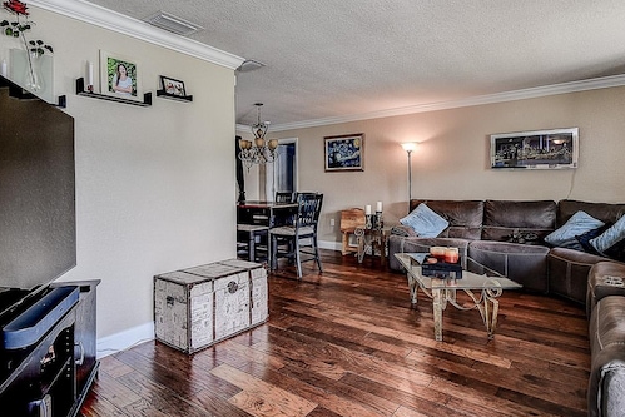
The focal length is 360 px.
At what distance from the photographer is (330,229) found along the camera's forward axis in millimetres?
6428

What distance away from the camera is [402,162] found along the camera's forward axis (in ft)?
18.0

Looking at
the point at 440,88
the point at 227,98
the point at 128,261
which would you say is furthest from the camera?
the point at 440,88

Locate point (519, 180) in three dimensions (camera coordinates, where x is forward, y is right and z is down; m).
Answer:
(4.46, 2.65, -0.36)

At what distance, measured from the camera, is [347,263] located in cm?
519

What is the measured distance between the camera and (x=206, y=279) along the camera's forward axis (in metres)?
2.60

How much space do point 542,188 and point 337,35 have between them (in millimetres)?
3264

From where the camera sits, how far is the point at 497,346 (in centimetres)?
246

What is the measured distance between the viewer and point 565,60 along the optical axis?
10.5ft

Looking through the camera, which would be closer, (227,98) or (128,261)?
(128,261)

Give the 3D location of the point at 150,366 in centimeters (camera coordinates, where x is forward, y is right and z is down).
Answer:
(237, -99, 97)

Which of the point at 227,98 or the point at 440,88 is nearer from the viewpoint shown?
the point at 227,98

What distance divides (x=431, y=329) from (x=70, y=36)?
3169 mm

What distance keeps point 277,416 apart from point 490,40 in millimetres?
3015

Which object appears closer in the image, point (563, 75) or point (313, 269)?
point (563, 75)

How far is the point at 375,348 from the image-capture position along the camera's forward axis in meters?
2.49

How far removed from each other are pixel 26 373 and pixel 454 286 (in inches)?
90.7

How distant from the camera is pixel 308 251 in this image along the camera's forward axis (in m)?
5.98

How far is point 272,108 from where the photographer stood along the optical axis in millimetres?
5458

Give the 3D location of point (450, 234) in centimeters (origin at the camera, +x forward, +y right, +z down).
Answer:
(453, 176, 33)

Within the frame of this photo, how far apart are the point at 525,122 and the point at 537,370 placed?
130 inches

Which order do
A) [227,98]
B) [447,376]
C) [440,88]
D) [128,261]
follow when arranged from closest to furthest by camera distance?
[447,376] → [128,261] → [227,98] → [440,88]

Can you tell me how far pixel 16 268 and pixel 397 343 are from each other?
2.16 m
